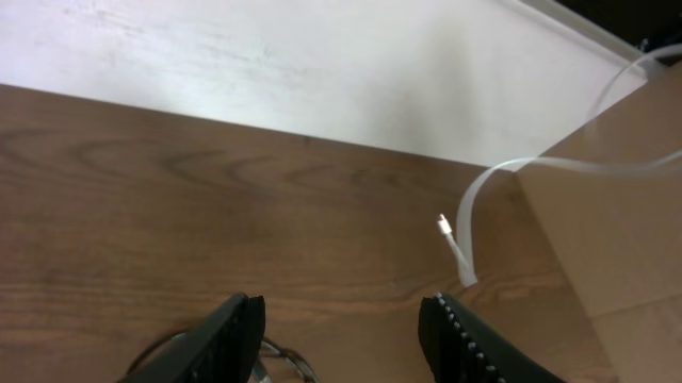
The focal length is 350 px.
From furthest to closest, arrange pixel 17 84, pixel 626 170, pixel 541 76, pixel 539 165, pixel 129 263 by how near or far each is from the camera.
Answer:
pixel 539 165
pixel 626 170
pixel 541 76
pixel 17 84
pixel 129 263

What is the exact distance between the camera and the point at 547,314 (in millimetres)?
734

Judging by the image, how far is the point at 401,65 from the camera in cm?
58.2

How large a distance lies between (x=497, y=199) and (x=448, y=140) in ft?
0.712

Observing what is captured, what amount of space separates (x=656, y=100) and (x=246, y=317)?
957 mm

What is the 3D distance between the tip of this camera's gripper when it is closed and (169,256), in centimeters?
42.8

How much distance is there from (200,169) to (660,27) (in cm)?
94.8

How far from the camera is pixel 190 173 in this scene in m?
0.528

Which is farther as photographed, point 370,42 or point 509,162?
point 509,162

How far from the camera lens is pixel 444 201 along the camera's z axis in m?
0.778

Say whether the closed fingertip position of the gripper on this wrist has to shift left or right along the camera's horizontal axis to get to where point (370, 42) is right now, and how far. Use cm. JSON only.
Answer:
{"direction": "right", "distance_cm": 4.2}

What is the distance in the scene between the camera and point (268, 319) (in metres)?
0.469

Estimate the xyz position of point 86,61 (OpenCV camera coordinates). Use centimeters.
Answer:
(-35.0, -17.9, 46.6)

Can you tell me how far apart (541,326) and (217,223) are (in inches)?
26.35

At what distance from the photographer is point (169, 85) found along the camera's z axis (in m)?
0.526

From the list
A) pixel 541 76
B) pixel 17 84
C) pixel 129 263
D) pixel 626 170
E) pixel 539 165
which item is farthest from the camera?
pixel 539 165

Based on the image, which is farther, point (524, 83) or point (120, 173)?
point (524, 83)

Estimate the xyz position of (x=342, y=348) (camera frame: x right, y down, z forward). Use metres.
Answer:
(-0.001, 0.225, 0.495)

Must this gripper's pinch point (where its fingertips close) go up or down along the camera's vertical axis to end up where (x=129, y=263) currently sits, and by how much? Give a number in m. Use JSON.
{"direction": "down", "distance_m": 0.055}

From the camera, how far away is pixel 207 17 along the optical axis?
0.449m

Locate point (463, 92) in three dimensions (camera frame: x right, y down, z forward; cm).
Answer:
(23.1, -19.3, 66.6)

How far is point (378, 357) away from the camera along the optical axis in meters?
0.512

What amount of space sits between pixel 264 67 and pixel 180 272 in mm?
322

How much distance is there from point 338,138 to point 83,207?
0.444 meters

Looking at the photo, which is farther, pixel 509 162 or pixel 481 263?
pixel 509 162

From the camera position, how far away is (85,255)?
16.17 inches

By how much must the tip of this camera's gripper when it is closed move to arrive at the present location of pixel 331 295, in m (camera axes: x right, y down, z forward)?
(-0.017, 0.125, 0.436)
